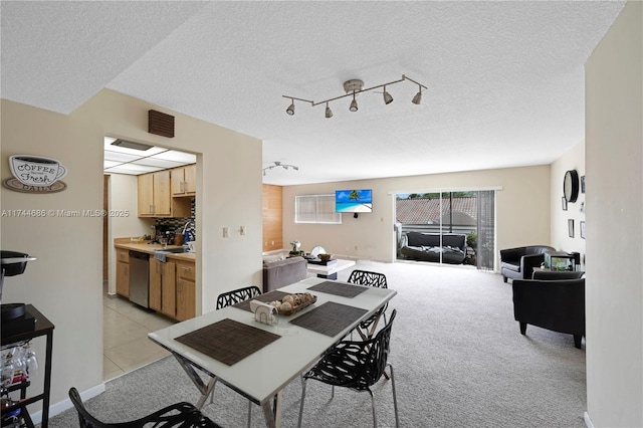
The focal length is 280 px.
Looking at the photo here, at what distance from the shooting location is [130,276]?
13.1ft

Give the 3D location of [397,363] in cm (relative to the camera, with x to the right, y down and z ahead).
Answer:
(67, 131, 245)

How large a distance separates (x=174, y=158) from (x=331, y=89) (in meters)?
2.26

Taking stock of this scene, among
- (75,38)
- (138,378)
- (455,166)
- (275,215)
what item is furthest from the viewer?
(275,215)

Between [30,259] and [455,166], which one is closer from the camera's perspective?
[30,259]

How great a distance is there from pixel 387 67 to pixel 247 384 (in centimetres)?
190

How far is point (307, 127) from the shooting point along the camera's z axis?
3.09 meters

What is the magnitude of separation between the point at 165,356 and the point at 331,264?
2844 mm

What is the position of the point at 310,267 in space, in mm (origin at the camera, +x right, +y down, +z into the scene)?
(-178, 907, 4691)

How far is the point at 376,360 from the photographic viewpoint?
1.50 meters

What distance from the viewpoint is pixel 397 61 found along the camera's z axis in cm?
174

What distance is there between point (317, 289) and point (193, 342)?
1099 millimetres

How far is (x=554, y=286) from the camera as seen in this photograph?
2.73 metres

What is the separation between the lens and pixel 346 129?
3.18 metres

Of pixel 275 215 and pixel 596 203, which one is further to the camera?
pixel 275 215

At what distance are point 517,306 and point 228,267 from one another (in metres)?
3.15

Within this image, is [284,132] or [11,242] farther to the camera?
[284,132]

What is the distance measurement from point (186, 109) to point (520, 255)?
583 centimetres

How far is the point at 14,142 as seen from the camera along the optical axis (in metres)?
1.70

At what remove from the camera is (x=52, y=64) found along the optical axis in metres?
1.30

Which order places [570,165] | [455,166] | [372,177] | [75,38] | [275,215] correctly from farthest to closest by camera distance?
[275,215] → [372,177] → [455,166] → [570,165] → [75,38]

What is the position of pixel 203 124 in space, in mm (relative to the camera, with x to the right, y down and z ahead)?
(-1190, -906, 2803)

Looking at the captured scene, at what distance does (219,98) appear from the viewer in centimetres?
230
